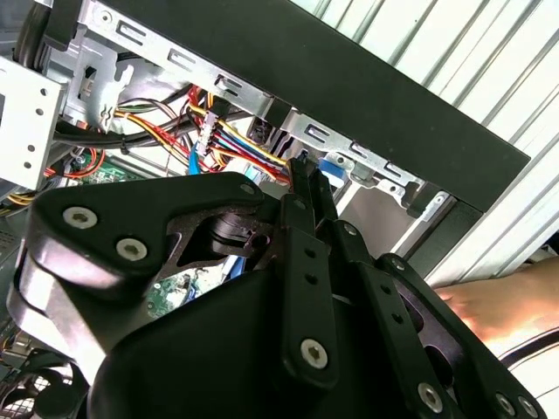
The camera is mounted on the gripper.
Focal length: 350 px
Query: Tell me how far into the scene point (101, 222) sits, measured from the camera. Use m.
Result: Looks like 0.073 meters.
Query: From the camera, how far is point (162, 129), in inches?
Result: Point (162, 129) sits about 10.4 inches away.
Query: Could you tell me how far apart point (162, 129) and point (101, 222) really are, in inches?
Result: ~8.2 inches
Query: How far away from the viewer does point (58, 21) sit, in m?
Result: Depth: 0.137 meters.
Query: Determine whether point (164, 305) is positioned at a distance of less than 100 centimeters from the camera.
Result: Yes
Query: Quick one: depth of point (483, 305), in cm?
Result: The depth is 42.0 centimeters.
